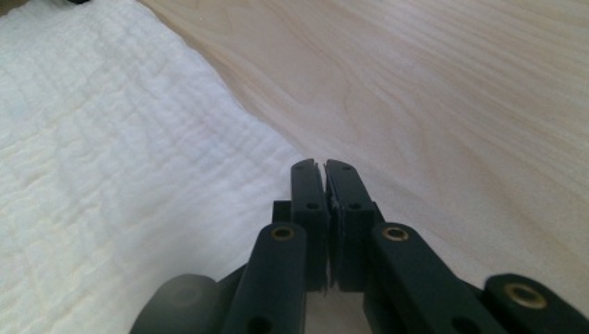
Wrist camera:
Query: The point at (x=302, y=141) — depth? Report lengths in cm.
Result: About 12.7 cm from the camera.
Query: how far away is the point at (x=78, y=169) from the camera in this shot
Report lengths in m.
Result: It's roughly 0.128 m from the lens.
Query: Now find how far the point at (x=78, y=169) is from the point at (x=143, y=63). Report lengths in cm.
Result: roughly 7.0 cm
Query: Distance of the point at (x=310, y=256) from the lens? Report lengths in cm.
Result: 7.6 cm.
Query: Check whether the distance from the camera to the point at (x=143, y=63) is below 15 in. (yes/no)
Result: yes
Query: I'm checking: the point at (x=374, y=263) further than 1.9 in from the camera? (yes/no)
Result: yes
